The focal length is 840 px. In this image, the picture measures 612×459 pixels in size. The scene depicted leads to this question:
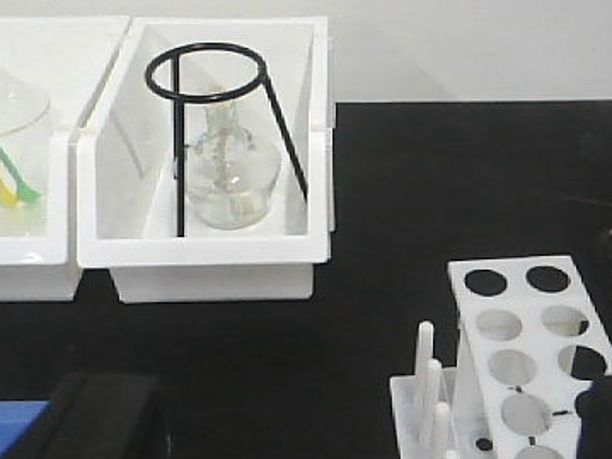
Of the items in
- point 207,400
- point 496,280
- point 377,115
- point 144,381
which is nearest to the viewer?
point 144,381

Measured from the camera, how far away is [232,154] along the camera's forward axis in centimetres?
61.9

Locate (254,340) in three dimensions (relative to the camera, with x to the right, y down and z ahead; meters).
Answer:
(-0.033, 0.072, 0.554)

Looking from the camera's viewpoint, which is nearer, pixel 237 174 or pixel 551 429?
pixel 551 429

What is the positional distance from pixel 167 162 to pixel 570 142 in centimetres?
34.3

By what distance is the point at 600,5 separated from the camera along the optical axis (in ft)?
2.364

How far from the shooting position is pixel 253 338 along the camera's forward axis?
555mm

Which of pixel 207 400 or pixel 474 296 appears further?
pixel 207 400

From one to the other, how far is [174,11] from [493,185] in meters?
0.316

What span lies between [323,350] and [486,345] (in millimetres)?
158

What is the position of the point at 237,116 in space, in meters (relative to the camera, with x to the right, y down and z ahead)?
(-0.048, -0.080, 0.603)

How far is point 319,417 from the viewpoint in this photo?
50.2 centimetres

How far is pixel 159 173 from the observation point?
678 millimetres

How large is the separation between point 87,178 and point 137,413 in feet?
1.481

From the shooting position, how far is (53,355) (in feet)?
1.817

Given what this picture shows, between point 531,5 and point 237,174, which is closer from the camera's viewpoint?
point 237,174

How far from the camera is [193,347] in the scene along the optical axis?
0.553 m

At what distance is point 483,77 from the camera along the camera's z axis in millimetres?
771

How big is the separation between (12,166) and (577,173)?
434mm

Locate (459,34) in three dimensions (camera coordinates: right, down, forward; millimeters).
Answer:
(138, -175, 746)

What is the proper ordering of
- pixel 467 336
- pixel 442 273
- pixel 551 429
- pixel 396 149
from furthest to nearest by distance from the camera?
1. pixel 396 149
2. pixel 442 273
3. pixel 467 336
4. pixel 551 429

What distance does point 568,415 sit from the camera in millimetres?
371

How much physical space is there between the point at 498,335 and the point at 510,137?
0.351m
